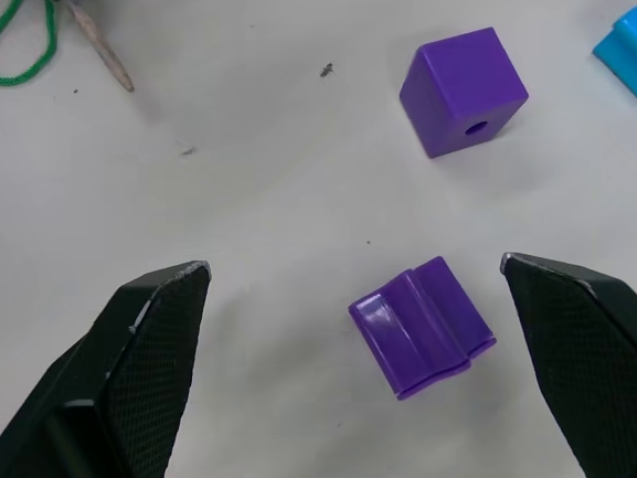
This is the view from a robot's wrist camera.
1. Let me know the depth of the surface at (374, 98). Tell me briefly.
Its depth is about 167 millimeters.
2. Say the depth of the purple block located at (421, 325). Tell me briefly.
That's 120 millimeters.
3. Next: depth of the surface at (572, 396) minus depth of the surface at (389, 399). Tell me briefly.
Depth difference is -56 millimeters.
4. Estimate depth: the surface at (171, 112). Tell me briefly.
Looks like 159 millimeters.
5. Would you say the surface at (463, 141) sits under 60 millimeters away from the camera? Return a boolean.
False
